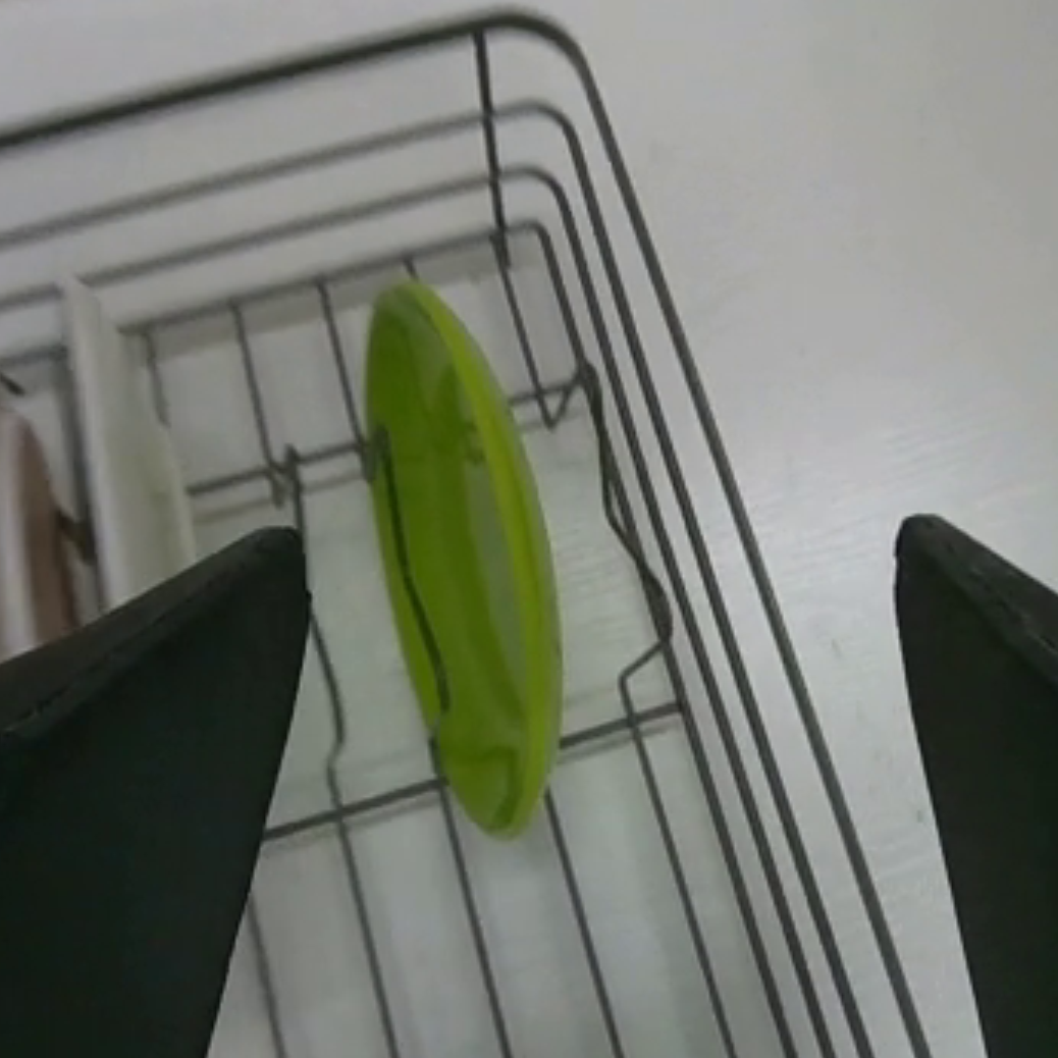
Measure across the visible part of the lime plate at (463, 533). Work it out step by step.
Physical size ≈ 13.7 cm
Edges: (403, 286), (528, 825)
Size in pixels = √((528 − 403)² + (825 − 286)²) = 553 px
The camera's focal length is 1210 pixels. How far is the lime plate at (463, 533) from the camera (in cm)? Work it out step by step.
Distance = focal length × physical size ÷ size in pixels = 1210 × 13.7 ÷ 553 = 30.0 cm
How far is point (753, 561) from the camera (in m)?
0.359
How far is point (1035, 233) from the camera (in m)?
0.442
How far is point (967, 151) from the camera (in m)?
0.452
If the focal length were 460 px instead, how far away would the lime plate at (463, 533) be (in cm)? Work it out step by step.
Distance = focal length × physical size ÷ size in pixels = 460 × 13.7 ÷ 553 = 11.4 cm
